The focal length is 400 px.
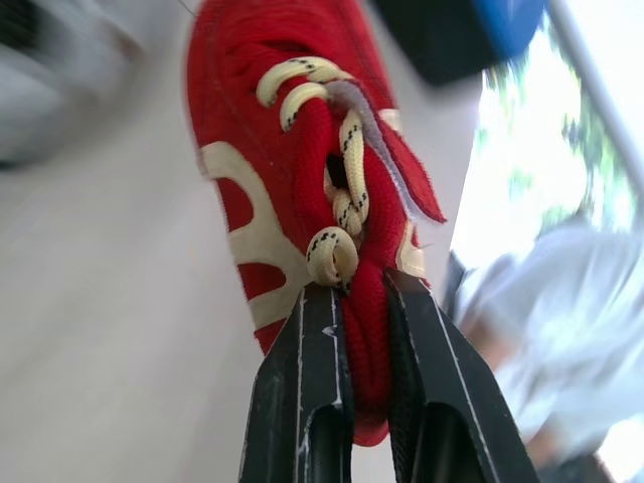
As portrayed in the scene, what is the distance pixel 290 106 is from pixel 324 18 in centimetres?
4.9

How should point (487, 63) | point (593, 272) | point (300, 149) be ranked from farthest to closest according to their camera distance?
point (593, 272)
point (487, 63)
point (300, 149)

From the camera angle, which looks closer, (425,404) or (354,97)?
(425,404)

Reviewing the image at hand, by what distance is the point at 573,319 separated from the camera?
2.137 feet

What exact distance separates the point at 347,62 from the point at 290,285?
0.066 meters

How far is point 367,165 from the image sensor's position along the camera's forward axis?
86mm

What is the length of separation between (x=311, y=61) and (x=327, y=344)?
0.063 meters

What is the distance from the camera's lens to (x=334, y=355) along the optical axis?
6.2 cm

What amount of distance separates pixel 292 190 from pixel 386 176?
2.1cm

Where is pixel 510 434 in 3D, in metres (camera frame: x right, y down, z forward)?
(0.028, 0.028, 0.057)

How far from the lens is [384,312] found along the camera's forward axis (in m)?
0.073

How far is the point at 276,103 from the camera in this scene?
90mm

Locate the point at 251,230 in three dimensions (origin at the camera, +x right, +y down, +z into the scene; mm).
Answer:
(-18, -3, 104)

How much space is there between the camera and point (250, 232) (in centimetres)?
10.5

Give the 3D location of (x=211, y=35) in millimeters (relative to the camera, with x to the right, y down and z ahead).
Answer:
(-32, -61, 116)

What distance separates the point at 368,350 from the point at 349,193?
34 millimetres

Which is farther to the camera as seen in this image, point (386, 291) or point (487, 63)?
point (487, 63)

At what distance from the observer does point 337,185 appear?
0.087 m

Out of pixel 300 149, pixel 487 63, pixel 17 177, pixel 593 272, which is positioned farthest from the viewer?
pixel 593 272

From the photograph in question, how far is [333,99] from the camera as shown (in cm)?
8.9

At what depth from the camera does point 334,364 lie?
0.061 m

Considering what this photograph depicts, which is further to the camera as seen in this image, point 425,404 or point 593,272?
point 593,272

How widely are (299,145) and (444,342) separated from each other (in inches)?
1.93
